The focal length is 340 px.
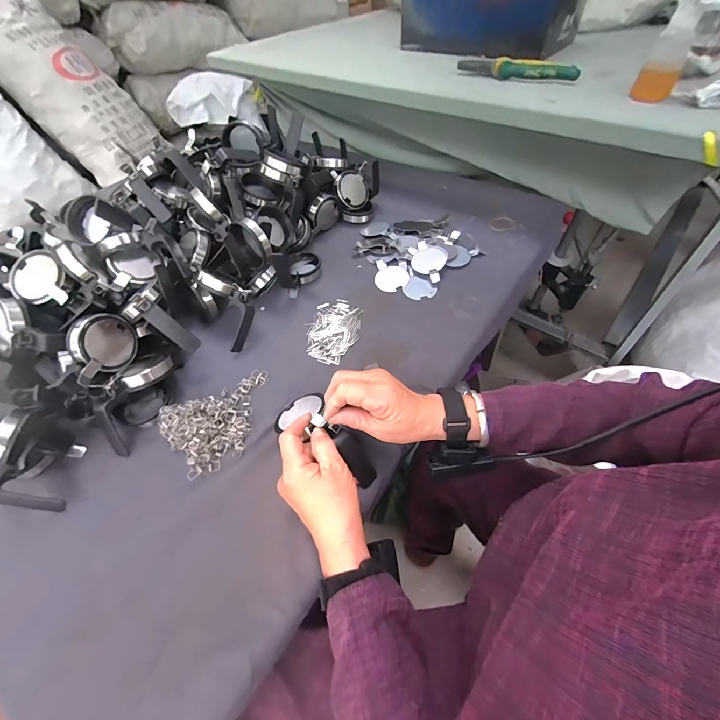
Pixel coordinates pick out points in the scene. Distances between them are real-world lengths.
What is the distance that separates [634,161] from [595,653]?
611mm

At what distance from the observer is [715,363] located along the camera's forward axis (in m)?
0.737

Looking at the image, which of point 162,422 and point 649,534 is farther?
point 162,422

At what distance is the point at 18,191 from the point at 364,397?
207.8cm

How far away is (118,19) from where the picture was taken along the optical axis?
5.824ft

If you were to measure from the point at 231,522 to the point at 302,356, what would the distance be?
0.741 feet

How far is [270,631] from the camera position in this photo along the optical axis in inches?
12.05

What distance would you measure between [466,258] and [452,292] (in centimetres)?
9.0

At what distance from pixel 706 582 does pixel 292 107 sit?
1.153 metres

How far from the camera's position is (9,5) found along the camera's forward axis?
1416mm

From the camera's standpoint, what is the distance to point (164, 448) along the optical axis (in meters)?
0.413

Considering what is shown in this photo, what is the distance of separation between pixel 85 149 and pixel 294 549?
7.184ft

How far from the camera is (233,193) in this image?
1.829 ft

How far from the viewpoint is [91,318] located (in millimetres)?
415

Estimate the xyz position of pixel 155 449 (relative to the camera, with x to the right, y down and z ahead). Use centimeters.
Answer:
(-24.8, 10.8, 41.5)

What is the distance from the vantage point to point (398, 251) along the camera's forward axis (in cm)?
59.9

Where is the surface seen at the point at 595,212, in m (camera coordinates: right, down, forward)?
(0.454, -0.284, 0.662)

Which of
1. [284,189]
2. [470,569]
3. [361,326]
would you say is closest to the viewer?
[361,326]

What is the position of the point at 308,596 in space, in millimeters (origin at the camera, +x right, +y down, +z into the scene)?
(-48, 223, 323)

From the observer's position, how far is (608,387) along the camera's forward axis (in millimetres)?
344

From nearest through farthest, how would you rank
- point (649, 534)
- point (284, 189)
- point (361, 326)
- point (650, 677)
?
1. point (650, 677)
2. point (649, 534)
3. point (361, 326)
4. point (284, 189)

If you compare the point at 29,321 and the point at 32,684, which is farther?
the point at 29,321

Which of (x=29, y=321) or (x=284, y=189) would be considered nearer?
(x=29, y=321)
